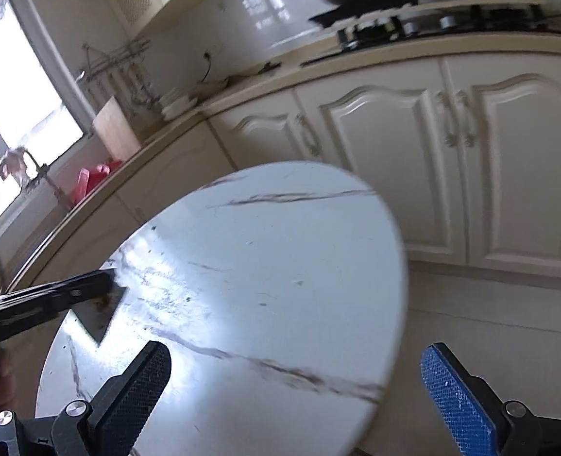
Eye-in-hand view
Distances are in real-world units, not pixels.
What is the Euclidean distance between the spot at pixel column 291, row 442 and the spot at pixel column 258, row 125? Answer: It comes to 92.5cm.
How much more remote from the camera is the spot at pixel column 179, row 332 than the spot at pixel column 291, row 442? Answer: The spot at pixel column 179, row 332 sits 12.7cm further back.
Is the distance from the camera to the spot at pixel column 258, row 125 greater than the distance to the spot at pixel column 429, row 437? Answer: Yes.
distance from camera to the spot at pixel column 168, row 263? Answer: The depth is 39.0cm.
